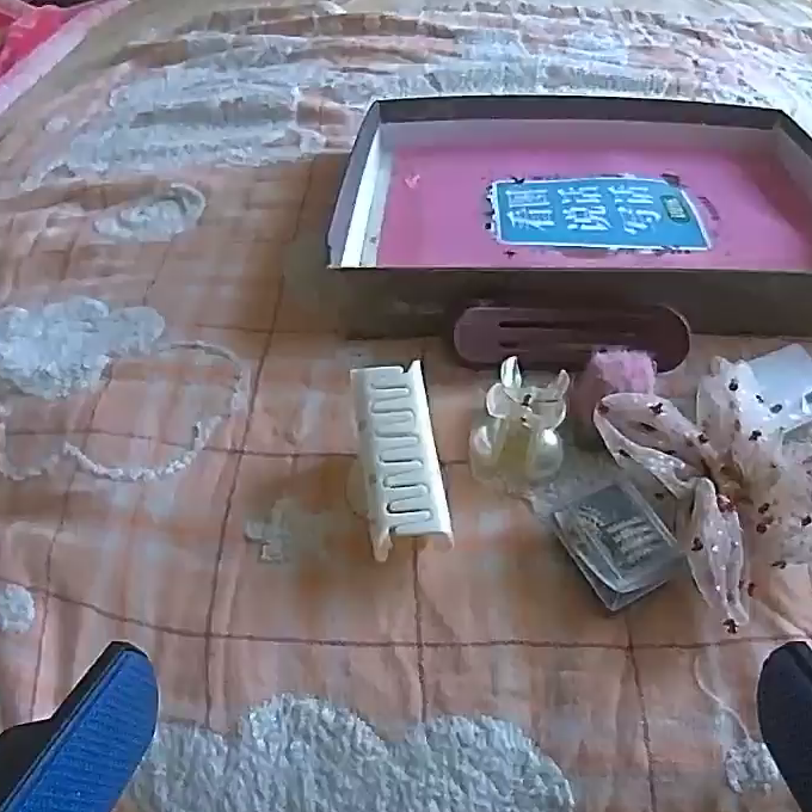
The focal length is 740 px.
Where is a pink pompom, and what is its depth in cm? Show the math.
Location: (608, 373)
Edges: (570, 415), (648, 354)
Span in the image = √((648 - 570)² + (415 - 354)²) = 99 px
Actual span ≈ 4.2 cm
Distance = focal length × actual span / span in the image = 740 × 4.2 / 99 = 31.4 cm
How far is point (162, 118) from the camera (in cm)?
56.4
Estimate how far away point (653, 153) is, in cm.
47.9
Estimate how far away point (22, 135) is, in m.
0.594
